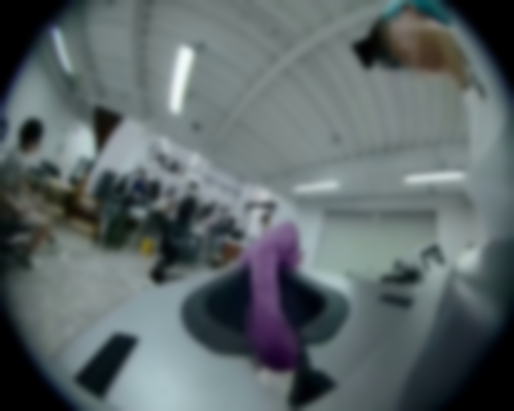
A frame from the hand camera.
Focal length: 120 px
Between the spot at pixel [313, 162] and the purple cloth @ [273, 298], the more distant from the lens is the spot at pixel [313, 162].
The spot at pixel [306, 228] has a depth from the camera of 14.4 ft.
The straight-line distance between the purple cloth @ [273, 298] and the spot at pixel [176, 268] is 8.9 ft.
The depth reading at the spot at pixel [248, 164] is 11.1 ft.
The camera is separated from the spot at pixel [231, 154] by 10.0 ft.
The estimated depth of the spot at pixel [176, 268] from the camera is 6.4 ft.
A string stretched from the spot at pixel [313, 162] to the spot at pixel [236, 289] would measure 9.3 ft.
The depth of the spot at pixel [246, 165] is 11.4 ft.
